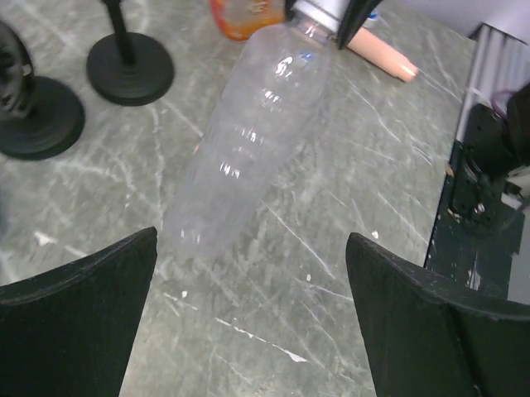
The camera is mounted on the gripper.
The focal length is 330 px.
Euclidean distance, fingertips → the bottle at (267, 103) in mm? 84
remaining gripper advance to the white cap in mm? 107
With respect to the gripper, is the white cap located on the left or on the right? right
